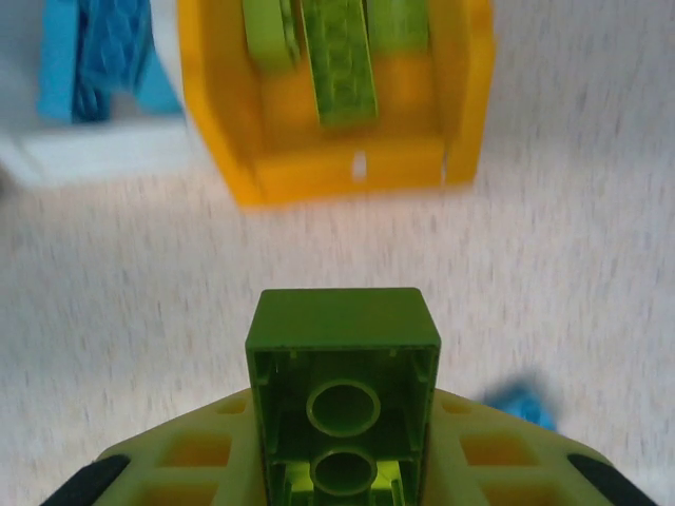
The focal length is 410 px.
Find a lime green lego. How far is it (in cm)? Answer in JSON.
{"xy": [343, 348], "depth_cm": 6.6}
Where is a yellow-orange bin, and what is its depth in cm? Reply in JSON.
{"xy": [349, 174], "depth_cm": 19.9}
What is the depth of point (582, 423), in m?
0.226
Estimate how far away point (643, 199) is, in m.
0.218
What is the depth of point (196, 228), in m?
0.248
